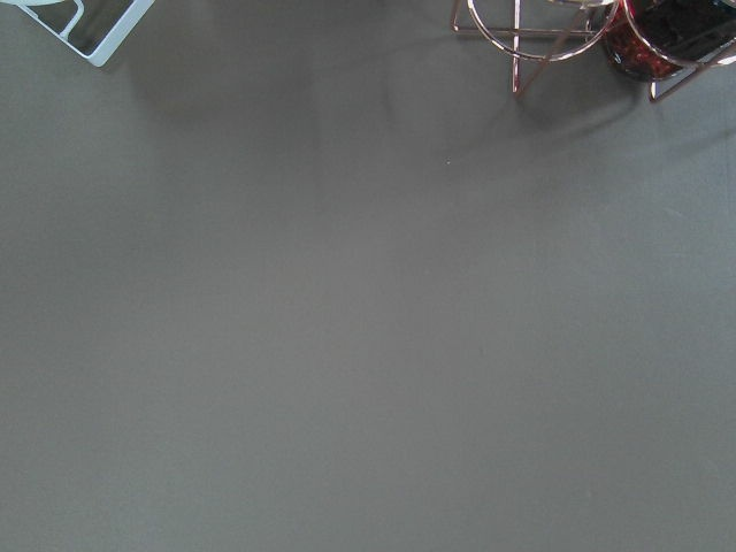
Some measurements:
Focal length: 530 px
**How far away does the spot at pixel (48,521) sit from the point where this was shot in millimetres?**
Roughly 351mm.

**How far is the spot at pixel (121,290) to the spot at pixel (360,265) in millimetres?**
Roughly 159mm.

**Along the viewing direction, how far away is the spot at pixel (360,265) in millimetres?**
Roughly 352mm.

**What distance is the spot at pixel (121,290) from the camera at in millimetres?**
Roughly 354mm.

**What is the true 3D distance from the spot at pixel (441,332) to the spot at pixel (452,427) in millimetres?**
Roughly 62mm.

